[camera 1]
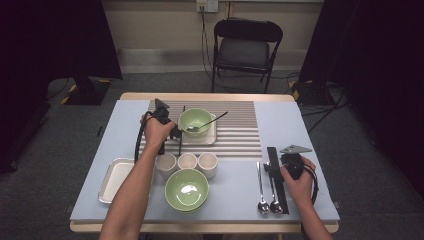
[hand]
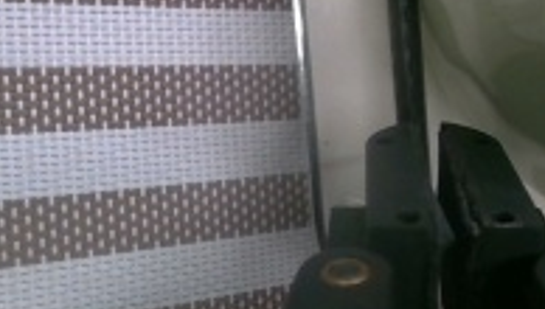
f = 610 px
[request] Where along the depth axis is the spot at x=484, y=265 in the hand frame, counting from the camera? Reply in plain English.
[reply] About 2.9 in.
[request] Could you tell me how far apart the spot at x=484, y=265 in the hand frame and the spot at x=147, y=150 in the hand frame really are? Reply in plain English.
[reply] It's about 2.7 in.
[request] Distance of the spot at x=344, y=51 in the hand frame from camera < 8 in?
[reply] Yes.
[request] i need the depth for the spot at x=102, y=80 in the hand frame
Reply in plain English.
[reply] 4.6 in or so.
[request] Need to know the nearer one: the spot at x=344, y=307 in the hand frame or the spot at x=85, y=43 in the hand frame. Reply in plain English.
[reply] Going with the spot at x=344, y=307 in the hand frame.
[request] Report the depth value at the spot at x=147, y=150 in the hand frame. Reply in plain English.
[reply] Maybe 4.7 in.
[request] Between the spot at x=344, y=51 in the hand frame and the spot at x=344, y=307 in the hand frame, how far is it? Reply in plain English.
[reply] It comes to 2.9 in.
